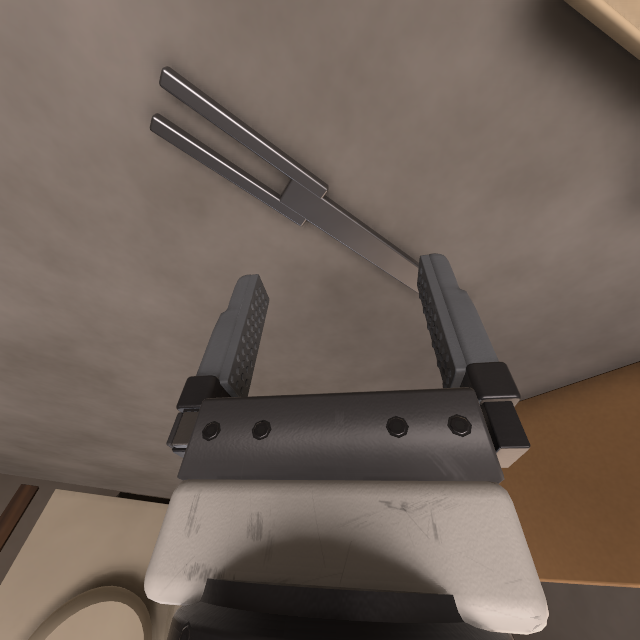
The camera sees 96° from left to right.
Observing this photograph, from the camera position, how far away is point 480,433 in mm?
59

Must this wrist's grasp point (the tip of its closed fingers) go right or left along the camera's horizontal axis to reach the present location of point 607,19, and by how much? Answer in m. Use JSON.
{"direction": "right", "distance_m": 0.113}

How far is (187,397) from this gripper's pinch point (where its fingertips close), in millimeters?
77

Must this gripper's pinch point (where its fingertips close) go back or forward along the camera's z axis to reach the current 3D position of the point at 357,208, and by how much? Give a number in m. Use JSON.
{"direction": "forward", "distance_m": 0.083}

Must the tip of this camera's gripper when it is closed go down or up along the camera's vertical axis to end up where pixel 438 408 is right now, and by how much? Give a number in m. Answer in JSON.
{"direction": "down", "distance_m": 0.038}

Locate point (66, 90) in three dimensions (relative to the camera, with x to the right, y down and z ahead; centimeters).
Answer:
(-14.7, -13.3, 16.6)

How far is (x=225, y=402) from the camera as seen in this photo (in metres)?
0.07

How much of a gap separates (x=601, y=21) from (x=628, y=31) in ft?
0.04

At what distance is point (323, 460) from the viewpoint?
2.41 inches

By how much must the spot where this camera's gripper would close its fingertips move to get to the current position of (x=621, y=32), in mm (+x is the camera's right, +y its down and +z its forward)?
(123, -106, -5)

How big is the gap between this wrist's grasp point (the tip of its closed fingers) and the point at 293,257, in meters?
0.13

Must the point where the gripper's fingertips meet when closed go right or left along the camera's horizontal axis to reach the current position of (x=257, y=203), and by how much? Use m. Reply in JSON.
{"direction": "left", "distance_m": 0.055}

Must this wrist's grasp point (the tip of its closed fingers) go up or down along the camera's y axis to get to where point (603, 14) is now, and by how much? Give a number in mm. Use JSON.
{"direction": "up", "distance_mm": 109}

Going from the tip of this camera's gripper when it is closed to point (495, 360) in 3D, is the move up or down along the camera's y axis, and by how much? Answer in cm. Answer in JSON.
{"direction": "down", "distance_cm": 3.0}

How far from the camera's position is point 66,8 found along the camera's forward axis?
0.14m

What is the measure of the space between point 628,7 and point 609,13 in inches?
1.15

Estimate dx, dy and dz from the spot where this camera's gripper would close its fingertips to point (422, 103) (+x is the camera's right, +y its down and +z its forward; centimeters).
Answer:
(5.0, -10.5, 3.4)

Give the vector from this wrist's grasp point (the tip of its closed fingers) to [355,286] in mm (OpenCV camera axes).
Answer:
(25, -13, 141)

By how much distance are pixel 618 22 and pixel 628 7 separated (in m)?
0.03

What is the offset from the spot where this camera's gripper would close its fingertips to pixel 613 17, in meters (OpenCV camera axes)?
(0.114, -0.108, -0.010)
